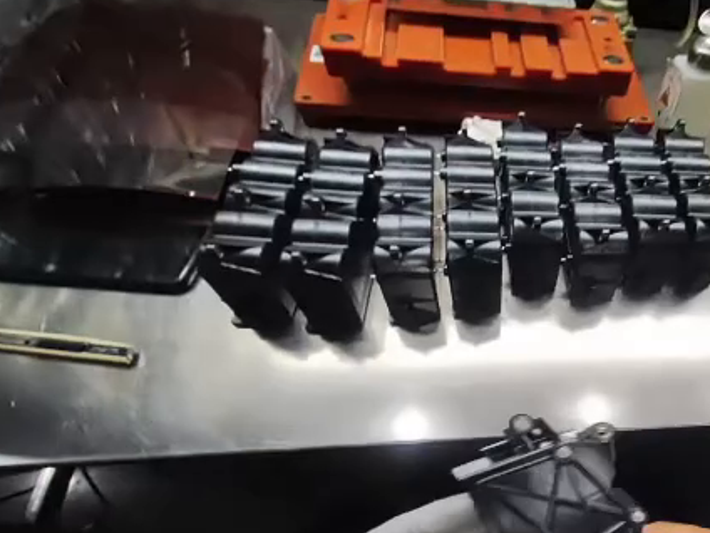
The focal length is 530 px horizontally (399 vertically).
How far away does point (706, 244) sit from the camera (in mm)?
345

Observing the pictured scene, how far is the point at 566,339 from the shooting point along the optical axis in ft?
1.501

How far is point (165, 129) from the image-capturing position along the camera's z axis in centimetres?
63.3

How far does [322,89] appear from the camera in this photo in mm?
591

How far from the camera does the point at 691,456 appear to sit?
108.2cm

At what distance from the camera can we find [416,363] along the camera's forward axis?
475 mm

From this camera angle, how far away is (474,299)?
0.388m

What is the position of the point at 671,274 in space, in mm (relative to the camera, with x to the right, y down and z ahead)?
(231, -3, 368)

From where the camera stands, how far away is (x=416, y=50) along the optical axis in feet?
1.761

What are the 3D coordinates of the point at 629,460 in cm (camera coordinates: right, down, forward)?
(70.7, 69.5, 123.8)

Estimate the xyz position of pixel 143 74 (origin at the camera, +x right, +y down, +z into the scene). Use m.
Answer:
(-0.165, -0.213, 0.660)

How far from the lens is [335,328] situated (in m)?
0.414
